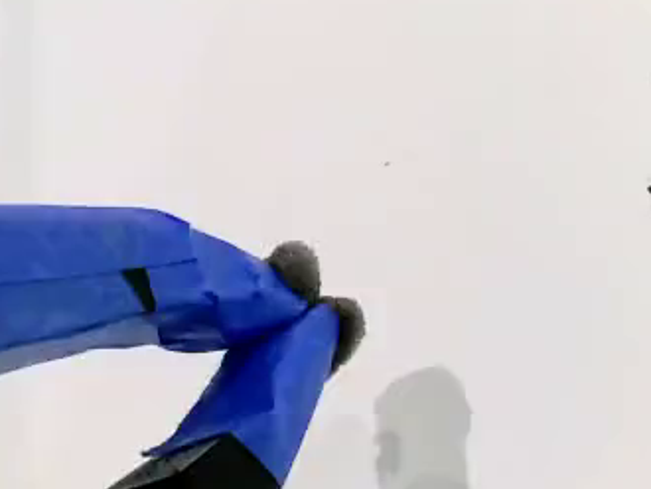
distance camera the spot at <214, 127>
=> about 237 mm
As seen in the photo, which lies farther from the camera: the spot at <650, 206> or the spot at <425, 269>?
=> the spot at <425, 269>
How far do you reckon the spot at <227, 109> is from the spot at <214, 127>?
=> about 6 mm
Are the camera and the spot at <427, 115> separated by more than 260 mm?
=> no
